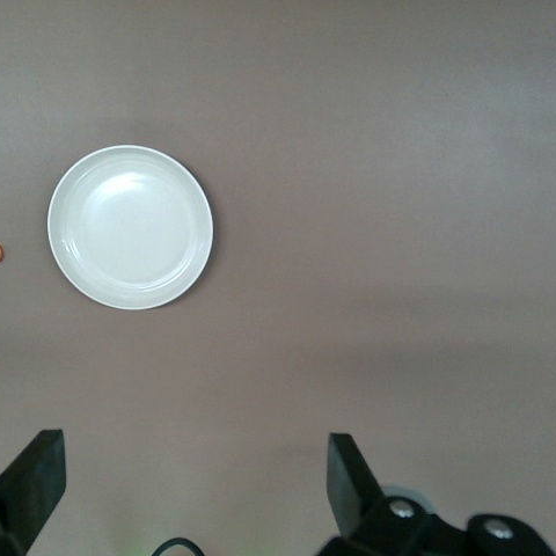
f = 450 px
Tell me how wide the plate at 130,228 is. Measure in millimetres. 199
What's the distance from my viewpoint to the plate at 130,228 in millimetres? 561
